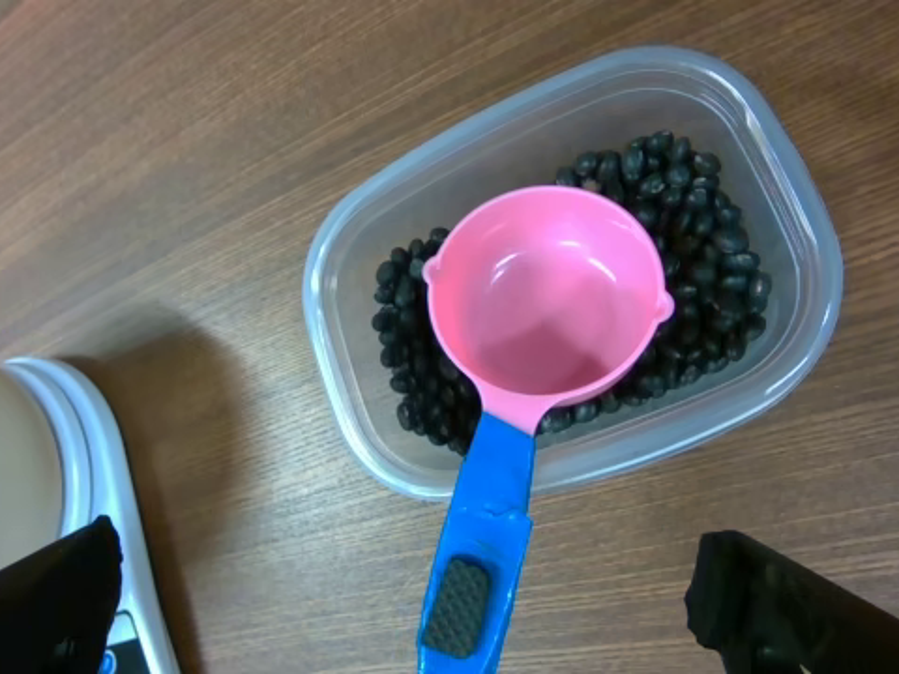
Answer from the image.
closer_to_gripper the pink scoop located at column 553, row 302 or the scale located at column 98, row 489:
pink scoop
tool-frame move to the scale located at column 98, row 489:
17.1 cm left; 13.8 cm down; 18.7 cm forward
